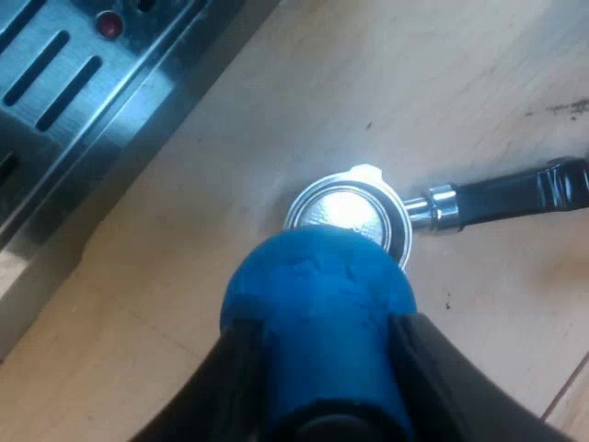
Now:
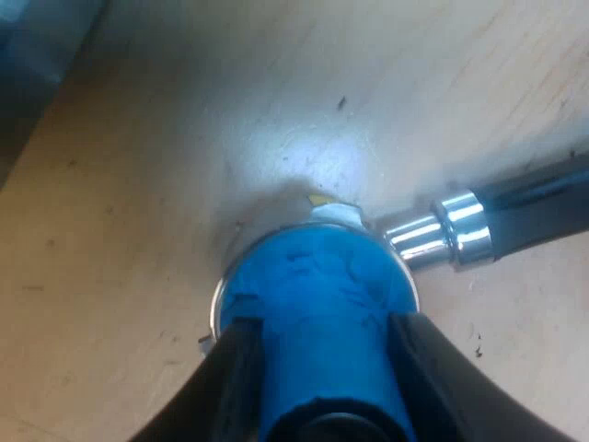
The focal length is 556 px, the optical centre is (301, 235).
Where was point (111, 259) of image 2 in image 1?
[214, 204]
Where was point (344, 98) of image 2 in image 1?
[371, 123]
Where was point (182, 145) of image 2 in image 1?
[269, 138]
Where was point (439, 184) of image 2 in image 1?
[428, 184]
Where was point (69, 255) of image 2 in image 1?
[188, 198]
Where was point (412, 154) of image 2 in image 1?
[412, 162]
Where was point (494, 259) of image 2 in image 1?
[460, 228]
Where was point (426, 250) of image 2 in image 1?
[416, 218]
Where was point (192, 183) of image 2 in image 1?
[272, 162]
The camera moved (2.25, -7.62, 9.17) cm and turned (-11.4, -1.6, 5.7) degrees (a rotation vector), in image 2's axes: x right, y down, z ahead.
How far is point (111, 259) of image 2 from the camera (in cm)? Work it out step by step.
In image 1: (214, 204)
Lens distortion: small
Corrected for the turn = (214, 204) rotated by (11.4, 1.6, -5.7) degrees = (219, 99)
Parallax in y = 99 - 259 = -160 px
Pixels from centre = 99 - 235 = -136 px
Depth = (focal length * move down - pixels from centre * move ahead) / parallax = (556 * (-7.62) - (-136) * 9.17) / (-160) = (-4236.72 - (-1247.12)) / (-160) = -2989.6 / (-160) = 18.7 cm
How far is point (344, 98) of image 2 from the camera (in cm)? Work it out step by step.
In image 1: (371, 123)
Lens distortion: small
Corrected for the turn = (371, 123) rotated by (11.4, 1.6, -5.7) degrees = (374, -7)
Parallax in y = -7 - 98 = -105 px
Pixels from centre = -7 - 235 = -242 px
Depth = (focal length * move down - pixels from centre * move ahead) / parallax = (556 * (-7.62) - (-242) * 9.17) / (-105) = (-4236.72 - (-2219.14)) / (-105) = -2017.58 / (-105) = 19.2 cm
